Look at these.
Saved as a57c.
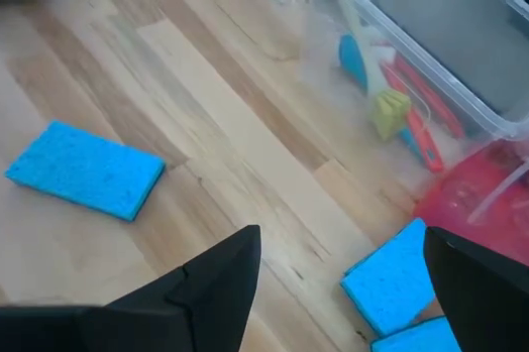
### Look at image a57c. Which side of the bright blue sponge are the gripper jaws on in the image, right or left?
Right

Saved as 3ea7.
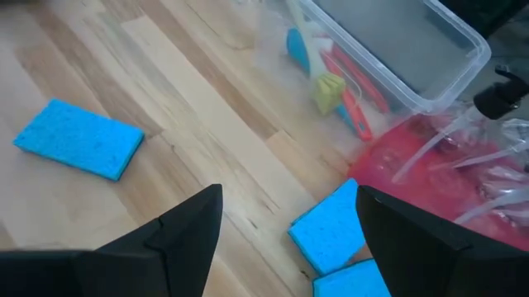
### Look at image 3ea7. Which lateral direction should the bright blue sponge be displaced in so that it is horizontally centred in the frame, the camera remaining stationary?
Right

